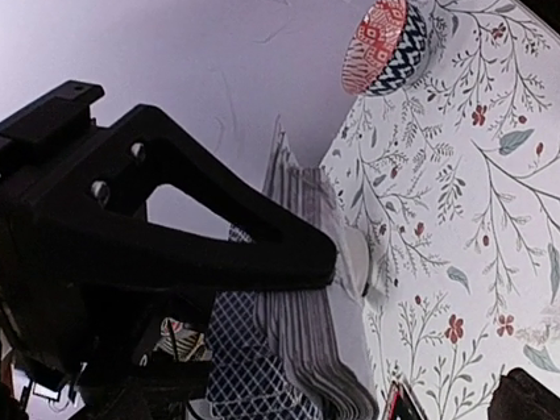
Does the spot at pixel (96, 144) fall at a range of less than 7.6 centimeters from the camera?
Nope
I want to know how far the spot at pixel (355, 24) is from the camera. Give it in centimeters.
55.9 centimeters
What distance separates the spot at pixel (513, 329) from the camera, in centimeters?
23.6 centimeters
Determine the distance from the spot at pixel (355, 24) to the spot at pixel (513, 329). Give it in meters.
0.457 meters
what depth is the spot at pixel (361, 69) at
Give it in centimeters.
45.4 centimeters
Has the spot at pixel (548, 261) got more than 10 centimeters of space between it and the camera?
Yep
